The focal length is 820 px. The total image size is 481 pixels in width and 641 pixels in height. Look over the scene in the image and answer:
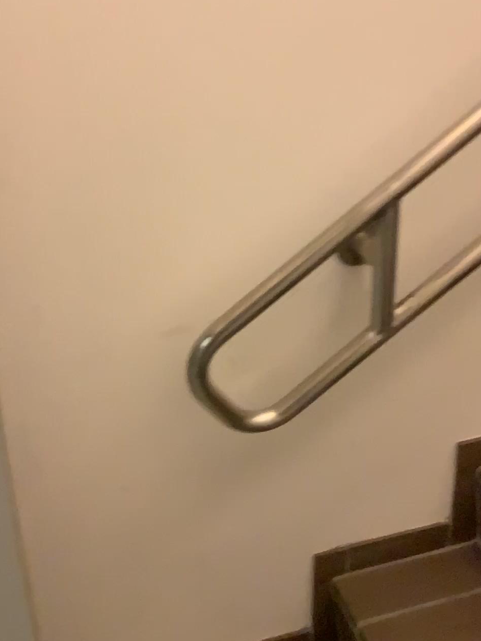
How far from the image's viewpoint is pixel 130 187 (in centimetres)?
107

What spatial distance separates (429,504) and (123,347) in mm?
687

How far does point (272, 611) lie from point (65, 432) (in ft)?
1.87

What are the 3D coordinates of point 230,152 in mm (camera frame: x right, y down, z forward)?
(-14, -226, 1093)

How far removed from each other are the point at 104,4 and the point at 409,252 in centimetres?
58

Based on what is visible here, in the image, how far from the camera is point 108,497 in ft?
4.23

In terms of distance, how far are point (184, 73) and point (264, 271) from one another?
0.31 meters

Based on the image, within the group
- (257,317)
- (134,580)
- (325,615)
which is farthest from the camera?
(325,615)

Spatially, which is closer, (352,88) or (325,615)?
(352,88)

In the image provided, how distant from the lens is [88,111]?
1003 millimetres

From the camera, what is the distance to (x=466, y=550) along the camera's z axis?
1558 millimetres

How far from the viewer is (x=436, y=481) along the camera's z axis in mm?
1517

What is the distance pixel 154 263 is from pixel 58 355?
191mm

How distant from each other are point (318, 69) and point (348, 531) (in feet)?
2.71

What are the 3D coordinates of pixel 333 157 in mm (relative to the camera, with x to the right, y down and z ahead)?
(131, -230, 1146)

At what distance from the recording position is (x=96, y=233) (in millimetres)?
1084

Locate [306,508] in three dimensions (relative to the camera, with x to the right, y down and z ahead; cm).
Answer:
(11, 32, 144)

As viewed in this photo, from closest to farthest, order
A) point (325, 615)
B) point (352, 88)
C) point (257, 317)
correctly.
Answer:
point (352, 88), point (257, 317), point (325, 615)

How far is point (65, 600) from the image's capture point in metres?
1.36

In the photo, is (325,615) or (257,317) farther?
(325,615)

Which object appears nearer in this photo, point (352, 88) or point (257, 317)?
point (352, 88)

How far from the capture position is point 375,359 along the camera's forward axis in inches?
52.5

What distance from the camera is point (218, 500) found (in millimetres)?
1366
